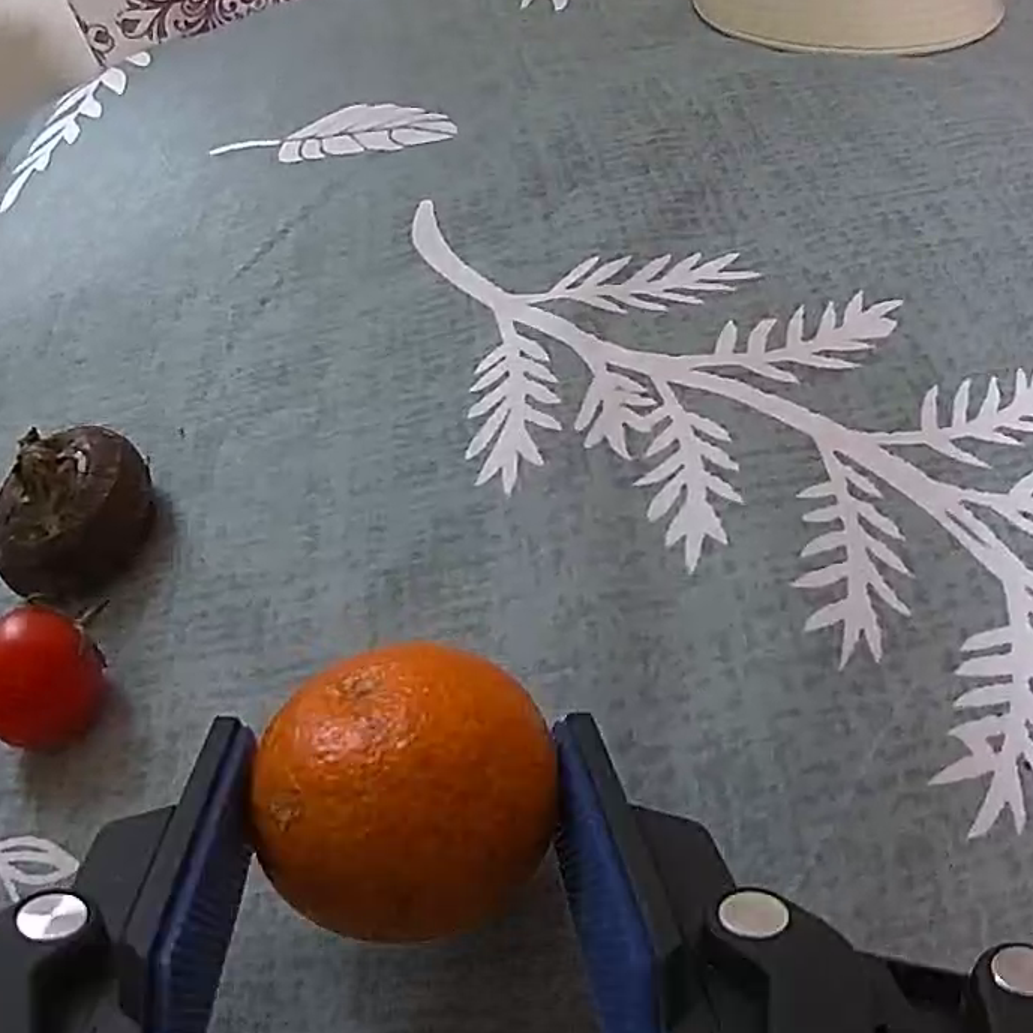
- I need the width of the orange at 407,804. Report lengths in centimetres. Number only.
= 3.6
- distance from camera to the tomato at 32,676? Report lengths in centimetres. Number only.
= 16.3
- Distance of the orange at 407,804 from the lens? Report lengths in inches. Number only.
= 3.9
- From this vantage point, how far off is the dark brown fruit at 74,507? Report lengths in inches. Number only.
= 7.6
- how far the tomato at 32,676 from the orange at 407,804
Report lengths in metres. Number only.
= 0.096
